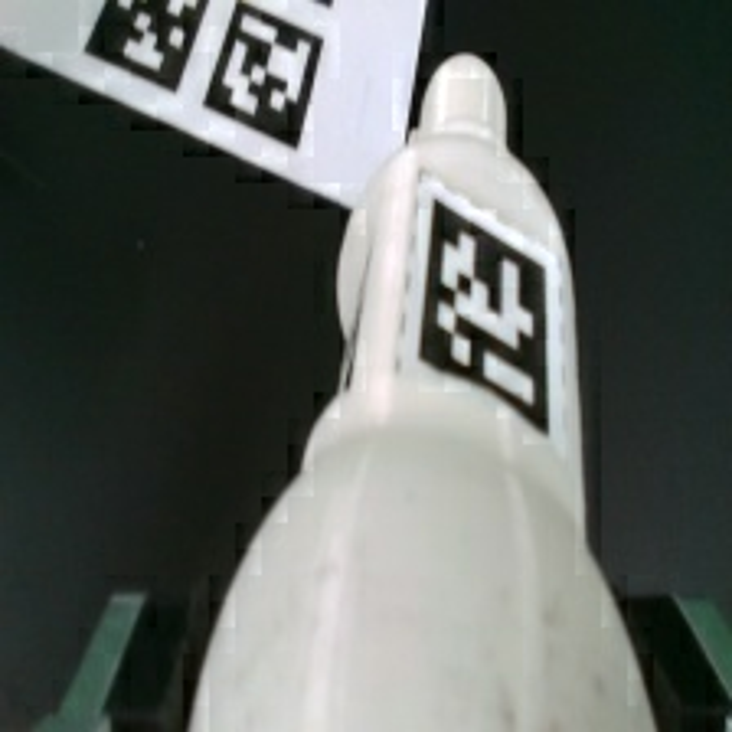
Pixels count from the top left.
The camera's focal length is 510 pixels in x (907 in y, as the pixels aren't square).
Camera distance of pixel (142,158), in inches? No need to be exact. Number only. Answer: 9
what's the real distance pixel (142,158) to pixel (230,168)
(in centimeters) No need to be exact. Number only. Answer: 4
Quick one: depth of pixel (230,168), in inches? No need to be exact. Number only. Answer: 9
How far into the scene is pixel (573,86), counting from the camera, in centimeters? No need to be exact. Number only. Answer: 29
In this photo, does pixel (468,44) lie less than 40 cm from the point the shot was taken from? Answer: yep
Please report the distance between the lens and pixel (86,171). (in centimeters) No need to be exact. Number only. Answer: 23
